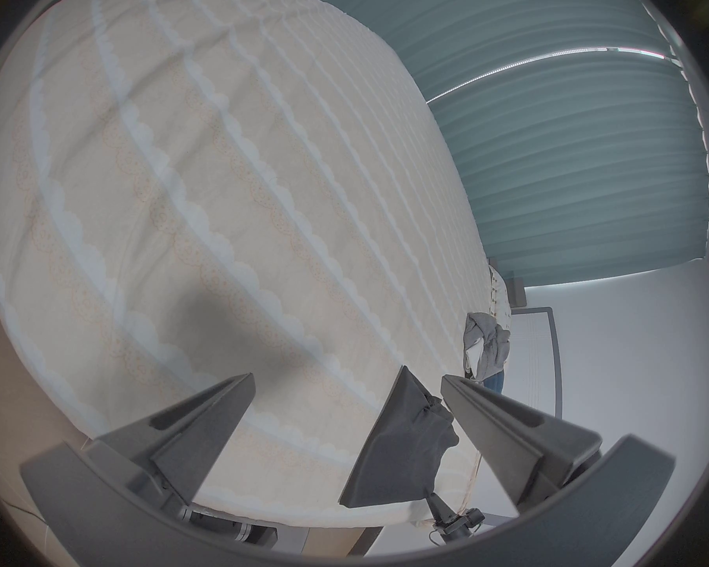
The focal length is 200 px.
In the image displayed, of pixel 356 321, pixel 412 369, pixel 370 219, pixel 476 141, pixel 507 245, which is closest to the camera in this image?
pixel 356 321

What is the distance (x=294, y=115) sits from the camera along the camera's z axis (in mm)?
186

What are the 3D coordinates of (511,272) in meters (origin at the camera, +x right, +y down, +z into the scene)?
(1.438, -0.097, 1.589)

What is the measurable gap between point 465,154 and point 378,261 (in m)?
1.44

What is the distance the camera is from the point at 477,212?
1.40m

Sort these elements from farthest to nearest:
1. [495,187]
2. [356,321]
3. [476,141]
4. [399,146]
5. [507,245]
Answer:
[507,245], [495,187], [476,141], [399,146], [356,321]

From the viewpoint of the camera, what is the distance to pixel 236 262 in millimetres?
137

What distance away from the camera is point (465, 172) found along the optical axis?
1.25 m

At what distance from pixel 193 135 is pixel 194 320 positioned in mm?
144

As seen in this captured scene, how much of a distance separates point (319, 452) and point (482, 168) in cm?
167.8

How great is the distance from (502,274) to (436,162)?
1.54m

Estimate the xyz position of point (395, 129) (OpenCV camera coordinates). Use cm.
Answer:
(9.6, -35.0, 39.0)

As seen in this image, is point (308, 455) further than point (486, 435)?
Yes

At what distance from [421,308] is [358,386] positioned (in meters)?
0.19

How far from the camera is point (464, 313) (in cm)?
59.6

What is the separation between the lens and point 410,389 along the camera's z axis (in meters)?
0.28

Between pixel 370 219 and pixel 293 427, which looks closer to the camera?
pixel 293 427

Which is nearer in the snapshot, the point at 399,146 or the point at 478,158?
the point at 399,146

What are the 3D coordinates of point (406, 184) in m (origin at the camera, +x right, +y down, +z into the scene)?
(0.105, -0.197, 0.374)

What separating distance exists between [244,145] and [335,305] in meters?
0.18

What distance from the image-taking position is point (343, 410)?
0.20 m

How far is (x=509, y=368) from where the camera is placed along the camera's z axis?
1.08 meters

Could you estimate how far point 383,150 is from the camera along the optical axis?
0.33 m
